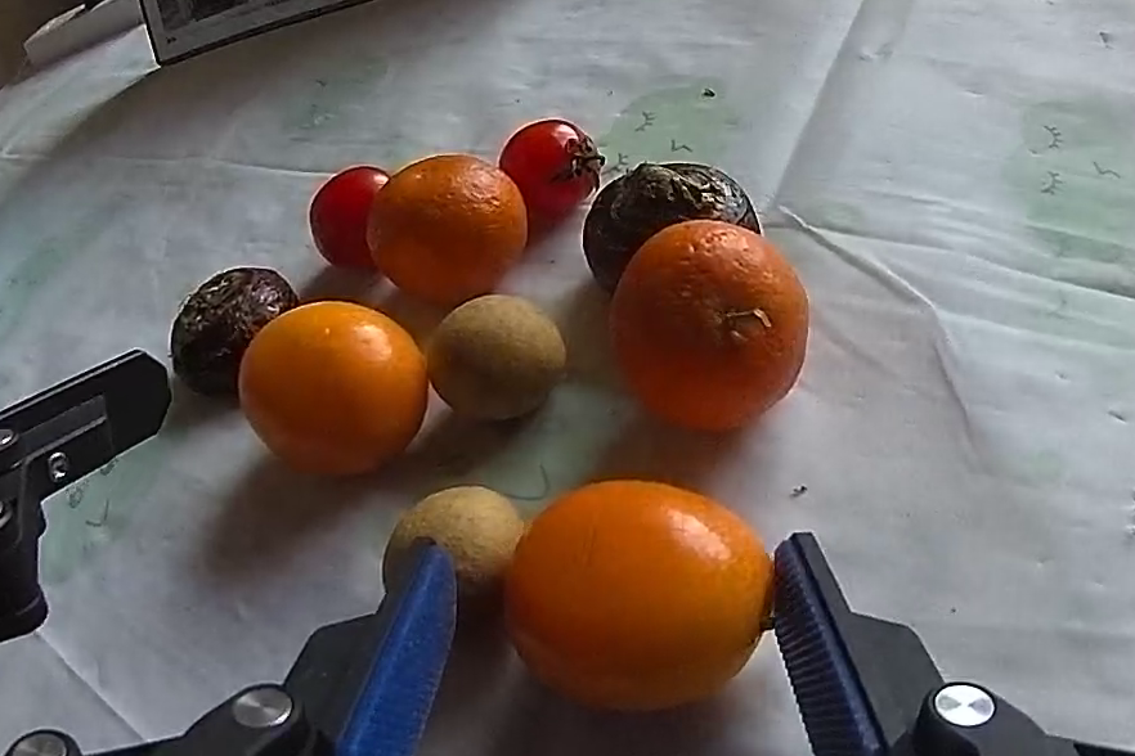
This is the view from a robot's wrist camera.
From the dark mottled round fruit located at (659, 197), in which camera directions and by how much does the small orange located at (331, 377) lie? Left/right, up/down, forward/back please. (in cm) 6.7 centimetres left, then 4.0 centimetres down, then 2.3 centimetres back
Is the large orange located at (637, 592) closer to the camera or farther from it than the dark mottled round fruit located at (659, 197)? Closer
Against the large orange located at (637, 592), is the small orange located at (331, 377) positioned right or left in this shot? Left
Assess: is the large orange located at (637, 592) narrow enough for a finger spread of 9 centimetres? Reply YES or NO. YES
